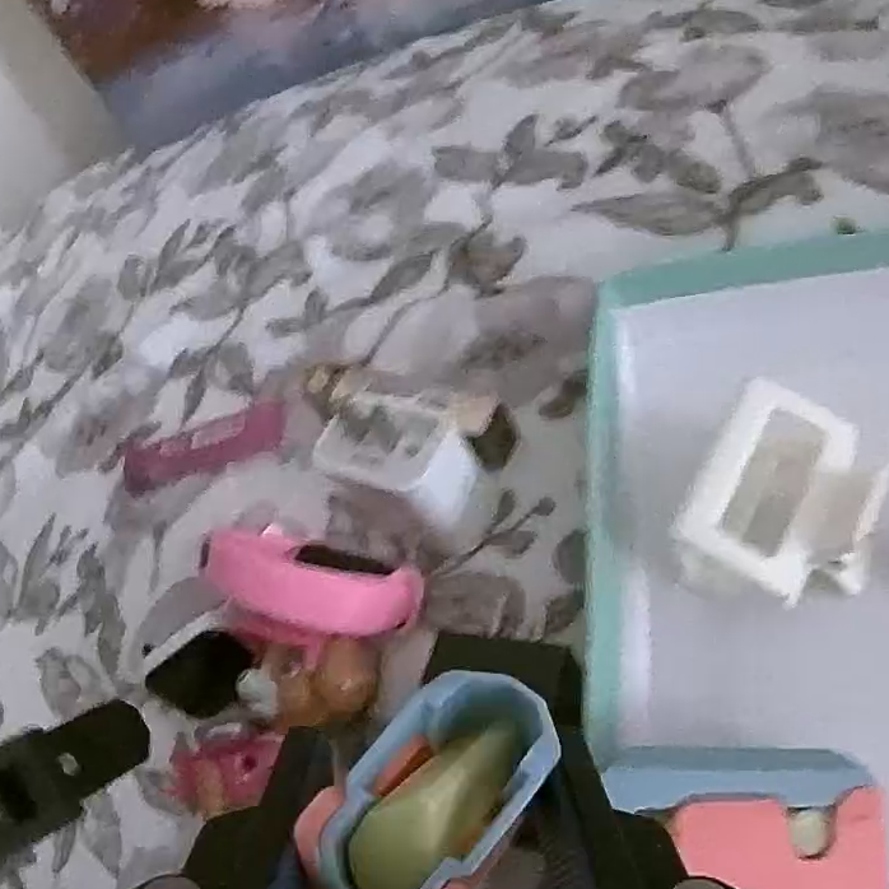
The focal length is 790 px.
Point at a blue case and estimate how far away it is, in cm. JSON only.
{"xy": [431, 799], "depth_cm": 9.9}
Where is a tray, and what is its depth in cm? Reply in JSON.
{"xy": [596, 461], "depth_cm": 20.2}
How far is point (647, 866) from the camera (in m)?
0.083
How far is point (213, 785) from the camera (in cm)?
21.3
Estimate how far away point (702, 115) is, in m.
0.279
